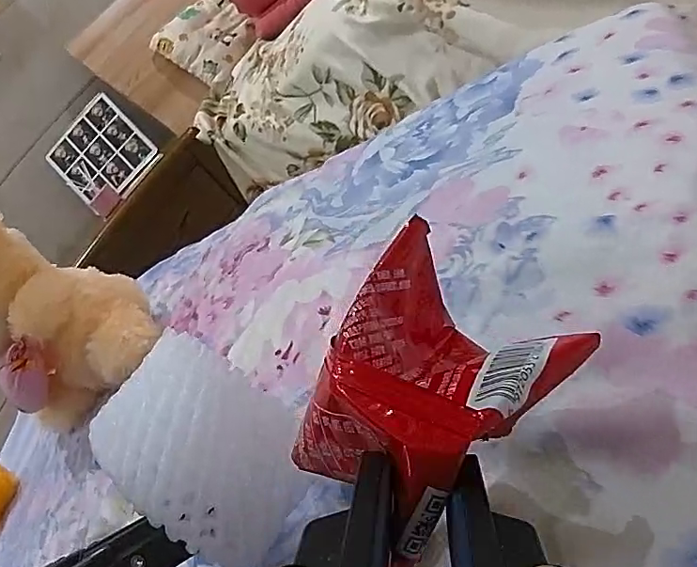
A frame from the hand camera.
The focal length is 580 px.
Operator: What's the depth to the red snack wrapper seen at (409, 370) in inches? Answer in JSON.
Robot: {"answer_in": 5.1}
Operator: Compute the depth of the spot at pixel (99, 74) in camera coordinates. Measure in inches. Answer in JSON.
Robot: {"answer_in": 56.3}
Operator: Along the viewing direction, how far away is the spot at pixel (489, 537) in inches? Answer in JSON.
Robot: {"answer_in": 3.3}
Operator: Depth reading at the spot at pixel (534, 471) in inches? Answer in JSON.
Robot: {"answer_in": 6.2}
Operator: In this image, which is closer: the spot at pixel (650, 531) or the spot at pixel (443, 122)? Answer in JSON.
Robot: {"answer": "spot at pixel (650, 531)"}
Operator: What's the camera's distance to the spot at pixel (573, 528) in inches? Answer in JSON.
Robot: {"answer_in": 5.3}
